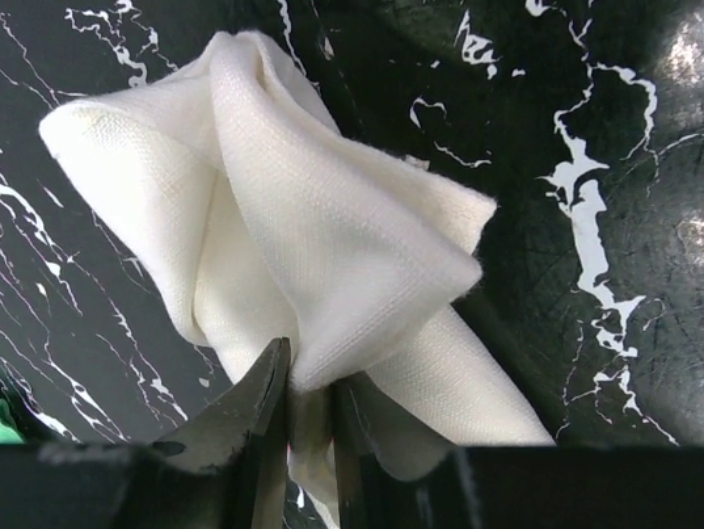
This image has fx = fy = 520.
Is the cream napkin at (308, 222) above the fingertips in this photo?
yes
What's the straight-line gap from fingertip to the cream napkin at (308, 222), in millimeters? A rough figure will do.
48 mm
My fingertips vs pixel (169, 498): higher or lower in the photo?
higher
